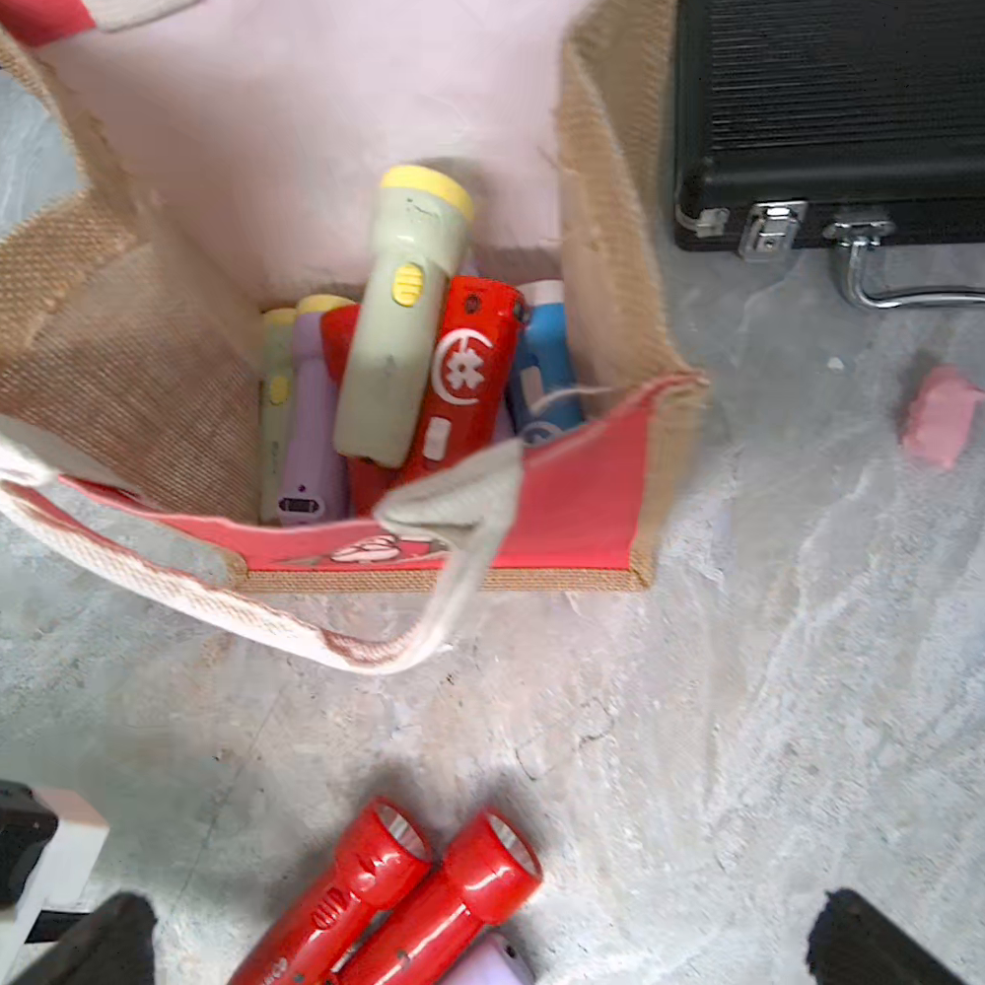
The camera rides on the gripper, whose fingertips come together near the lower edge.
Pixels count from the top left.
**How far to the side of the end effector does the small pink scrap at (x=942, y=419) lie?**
Right 244 mm

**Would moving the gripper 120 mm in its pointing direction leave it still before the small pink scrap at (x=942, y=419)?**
Yes

